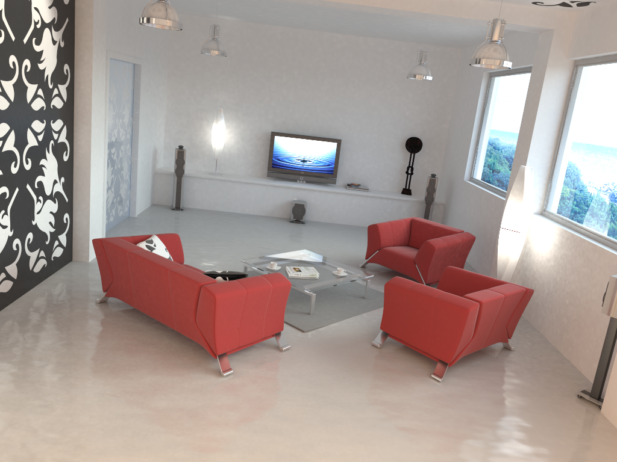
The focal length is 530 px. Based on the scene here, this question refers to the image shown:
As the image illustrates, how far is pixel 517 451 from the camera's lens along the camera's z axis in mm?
3747

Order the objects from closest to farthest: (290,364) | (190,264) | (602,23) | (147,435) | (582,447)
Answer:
(147,435) < (582,447) < (290,364) < (602,23) < (190,264)

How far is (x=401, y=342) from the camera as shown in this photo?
16.5ft

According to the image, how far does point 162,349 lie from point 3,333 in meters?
1.35

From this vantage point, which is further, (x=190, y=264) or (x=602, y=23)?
(x=190, y=264)

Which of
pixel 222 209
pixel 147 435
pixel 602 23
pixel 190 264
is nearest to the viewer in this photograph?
pixel 147 435

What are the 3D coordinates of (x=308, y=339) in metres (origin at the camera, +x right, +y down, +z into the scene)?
(0.00, 1.04, 5.12)

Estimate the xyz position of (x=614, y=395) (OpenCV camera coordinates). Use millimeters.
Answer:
(2440, 1312, 4256)

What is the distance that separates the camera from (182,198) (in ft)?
32.1

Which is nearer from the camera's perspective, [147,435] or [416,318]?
[147,435]

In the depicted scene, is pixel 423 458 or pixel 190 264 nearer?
pixel 423 458

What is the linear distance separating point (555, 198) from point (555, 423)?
9.65 feet

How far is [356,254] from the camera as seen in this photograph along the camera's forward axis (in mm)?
8295

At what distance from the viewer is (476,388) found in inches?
180

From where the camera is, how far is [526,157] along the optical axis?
20.8 ft

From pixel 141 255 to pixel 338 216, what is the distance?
19.5ft

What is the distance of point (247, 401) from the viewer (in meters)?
3.97

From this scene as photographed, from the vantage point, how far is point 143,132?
29.4ft

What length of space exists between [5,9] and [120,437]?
3646mm

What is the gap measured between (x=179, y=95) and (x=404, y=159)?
4538 mm

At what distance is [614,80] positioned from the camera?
5.28 meters

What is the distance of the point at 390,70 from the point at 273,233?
3.98 meters

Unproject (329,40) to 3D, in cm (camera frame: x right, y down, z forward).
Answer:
(40, -358, 1004)
